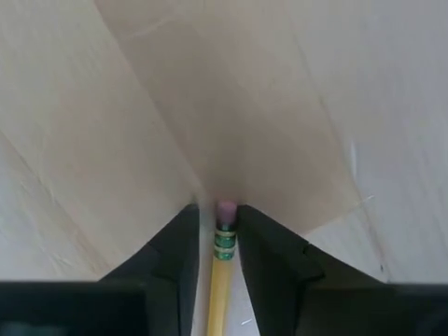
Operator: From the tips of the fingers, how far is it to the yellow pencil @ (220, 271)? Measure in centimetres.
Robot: About 2.0 centimetres.
